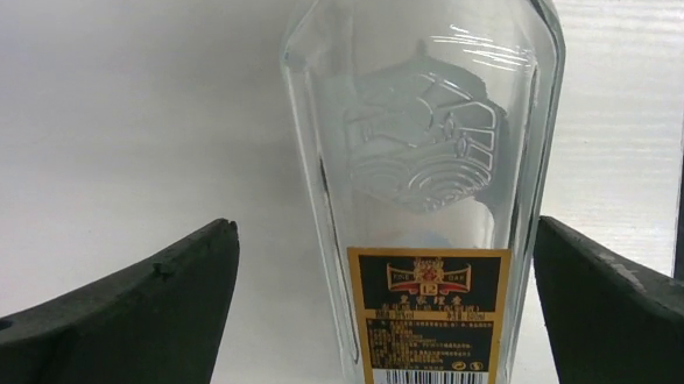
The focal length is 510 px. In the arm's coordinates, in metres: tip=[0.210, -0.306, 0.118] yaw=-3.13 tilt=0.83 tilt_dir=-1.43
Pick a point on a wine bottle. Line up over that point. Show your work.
Wine bottle: at (424, 151)
Where the gripper would land: (383, 228)
Error right in the image ≈ 0.013 m
Error up in the image ≈ 0.023 m
Image right, in the arm's axes = (cos(yaw), sin(yaw)) = (cos(-3.13), sin(-3.13)) = (-1.000, -0.012)
Image up, in the arm's axes = (-sin(yaw), cos(yaw)) = (0.012, -1.000)
Move = error right · image right + error up · image up = 0.013 · (-1.000, -0.012) + 0.023 · (0.012, -1.000) = (-0.013, -0.023) m
Goal = tip + move = (0.210, -0.306) + (-0.013, -0.023) = (0.197, -0.329) m
Distance to move = √((-0.013)² + (-0.023)²) = 0.026 m
Lined up before moving (within 0.02 m)? 0.026 ≥ 0.02, so no
